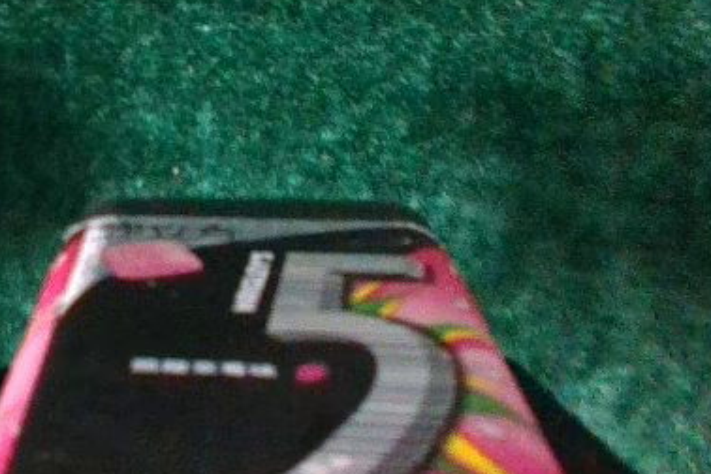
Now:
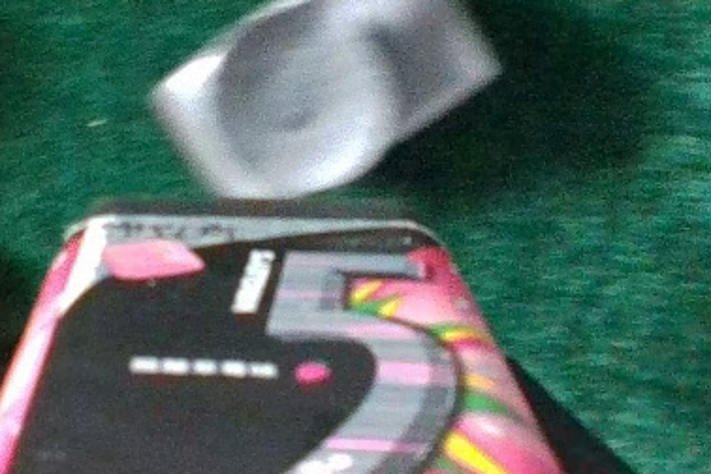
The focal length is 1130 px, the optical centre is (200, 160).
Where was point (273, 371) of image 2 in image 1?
moved
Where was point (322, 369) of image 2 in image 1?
moved
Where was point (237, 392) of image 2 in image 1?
moved
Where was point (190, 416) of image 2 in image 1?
moved
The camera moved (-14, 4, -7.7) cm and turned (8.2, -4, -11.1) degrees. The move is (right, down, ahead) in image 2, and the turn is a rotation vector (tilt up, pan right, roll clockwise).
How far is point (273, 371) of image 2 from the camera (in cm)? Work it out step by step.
Match in image 1: it moved, so can't triangulate
Depth by eye ≈ 9.5 cm
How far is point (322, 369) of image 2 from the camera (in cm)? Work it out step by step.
Match in image 1: it moved, so can't triangulate
Depth by eye ≈ 9.5 cm
